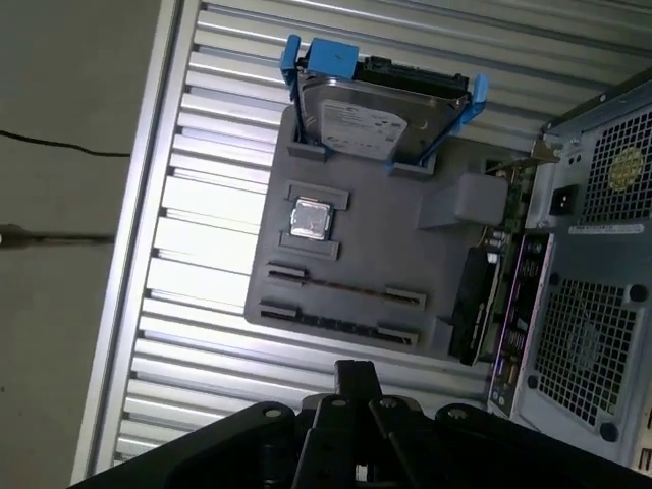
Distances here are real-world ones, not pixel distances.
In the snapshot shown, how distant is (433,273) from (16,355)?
52.19 inches

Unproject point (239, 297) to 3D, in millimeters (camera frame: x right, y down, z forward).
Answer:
(-82, 46, 381)

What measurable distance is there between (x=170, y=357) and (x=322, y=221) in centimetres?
19.4

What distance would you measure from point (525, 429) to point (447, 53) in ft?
1.21

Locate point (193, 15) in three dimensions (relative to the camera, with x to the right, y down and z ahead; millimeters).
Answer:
(-126, -220, 375)

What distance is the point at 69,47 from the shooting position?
1.16 metres

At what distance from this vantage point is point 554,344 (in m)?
0.29

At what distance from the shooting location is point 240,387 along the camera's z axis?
38.3 cm

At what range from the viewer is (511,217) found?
30.1 cm

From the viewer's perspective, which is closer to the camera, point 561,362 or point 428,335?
point 561,362

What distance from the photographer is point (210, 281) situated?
380 mm

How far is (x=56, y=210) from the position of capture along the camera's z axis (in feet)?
3.81

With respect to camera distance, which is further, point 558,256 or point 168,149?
point 168,149

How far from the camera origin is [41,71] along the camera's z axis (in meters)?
1.16

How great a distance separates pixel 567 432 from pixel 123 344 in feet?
1.22

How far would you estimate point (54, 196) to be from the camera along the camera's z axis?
3.806 ft

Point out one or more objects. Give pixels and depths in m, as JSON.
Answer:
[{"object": "gray holder", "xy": [397, 256], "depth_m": 0.373}, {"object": "ram", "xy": [336, 324], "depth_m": 0.371}]

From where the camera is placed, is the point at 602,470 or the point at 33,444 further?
the point at 33,444
